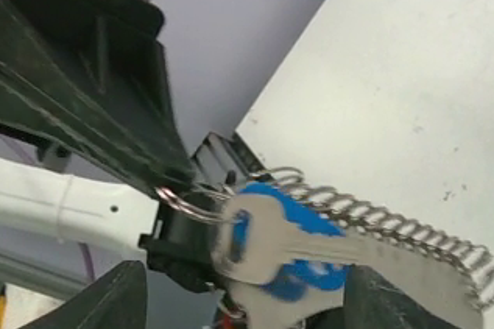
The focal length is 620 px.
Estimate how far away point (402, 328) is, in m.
0.10
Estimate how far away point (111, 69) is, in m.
0.22
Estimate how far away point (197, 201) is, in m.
0.19
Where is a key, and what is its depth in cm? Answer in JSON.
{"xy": [261, 244], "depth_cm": 18.0}
